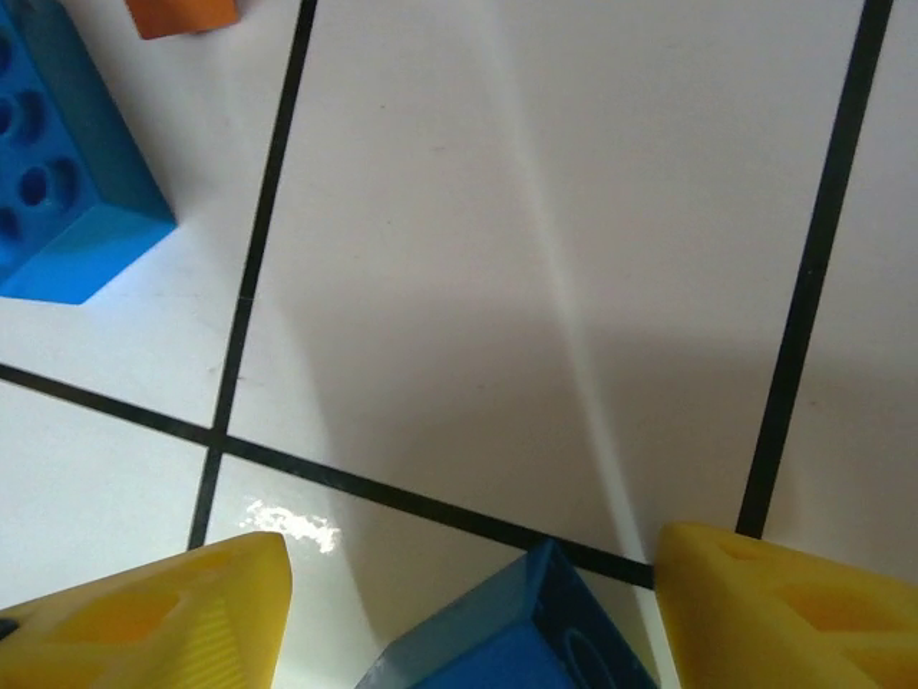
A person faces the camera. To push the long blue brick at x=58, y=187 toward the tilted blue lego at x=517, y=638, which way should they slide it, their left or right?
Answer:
Left
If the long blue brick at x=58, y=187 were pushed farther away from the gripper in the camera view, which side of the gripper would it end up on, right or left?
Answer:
Left
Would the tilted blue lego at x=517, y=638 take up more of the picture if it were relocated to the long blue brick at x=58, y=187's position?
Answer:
No
